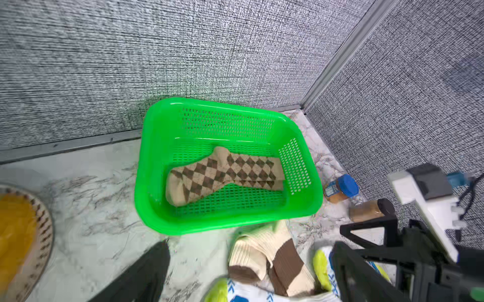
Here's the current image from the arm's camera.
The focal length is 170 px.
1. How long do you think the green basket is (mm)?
373
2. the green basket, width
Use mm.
258
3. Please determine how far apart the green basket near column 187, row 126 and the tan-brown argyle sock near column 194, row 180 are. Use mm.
129
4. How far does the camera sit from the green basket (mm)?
410
